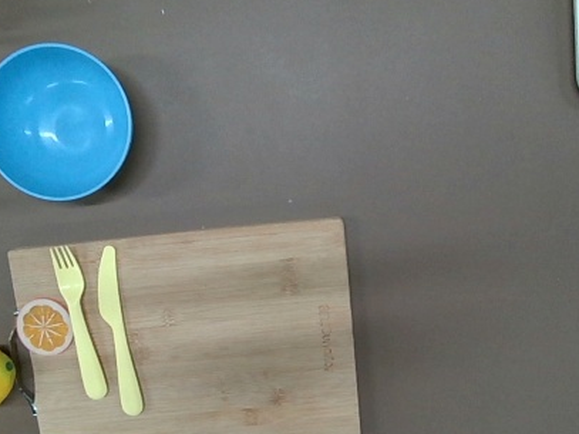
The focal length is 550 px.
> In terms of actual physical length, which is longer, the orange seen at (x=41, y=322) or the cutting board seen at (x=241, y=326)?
cutting board
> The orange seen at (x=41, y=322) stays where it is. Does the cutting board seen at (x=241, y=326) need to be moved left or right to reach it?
left
